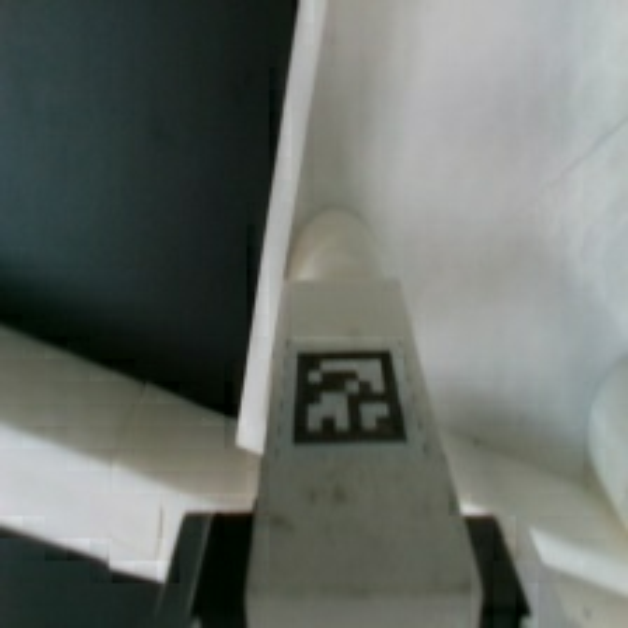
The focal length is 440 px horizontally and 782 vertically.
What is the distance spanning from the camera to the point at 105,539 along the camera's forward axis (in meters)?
0.14

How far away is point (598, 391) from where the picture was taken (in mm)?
160

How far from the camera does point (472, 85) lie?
0.14 metres

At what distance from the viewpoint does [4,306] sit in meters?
0.15

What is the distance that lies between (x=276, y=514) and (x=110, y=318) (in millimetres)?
110

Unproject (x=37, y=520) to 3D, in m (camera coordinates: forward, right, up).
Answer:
(0.137, -0.087, -0.037)

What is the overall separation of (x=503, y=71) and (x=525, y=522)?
83mm

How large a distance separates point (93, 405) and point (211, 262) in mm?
46

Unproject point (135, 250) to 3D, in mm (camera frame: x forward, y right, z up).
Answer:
(148, -61, 11)

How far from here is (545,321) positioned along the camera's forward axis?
154mm

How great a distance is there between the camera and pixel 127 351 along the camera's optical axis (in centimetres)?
15.6

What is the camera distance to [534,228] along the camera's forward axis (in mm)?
147

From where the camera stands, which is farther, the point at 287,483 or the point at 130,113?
the point at 130,113

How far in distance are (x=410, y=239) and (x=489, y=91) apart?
34 millimetres

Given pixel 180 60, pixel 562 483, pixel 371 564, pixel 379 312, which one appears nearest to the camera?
pixel 371 564

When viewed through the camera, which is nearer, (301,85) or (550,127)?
(301,85)

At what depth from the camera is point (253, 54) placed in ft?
0.44

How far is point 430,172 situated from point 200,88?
0.07 metres

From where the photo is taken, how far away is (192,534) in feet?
0.25

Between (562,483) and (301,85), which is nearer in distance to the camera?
(301,85)

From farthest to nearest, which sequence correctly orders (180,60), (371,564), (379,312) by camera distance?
(180,60), (379,312), (371,564)

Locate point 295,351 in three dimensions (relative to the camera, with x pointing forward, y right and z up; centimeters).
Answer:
(9.1, -0.5, -0.5)
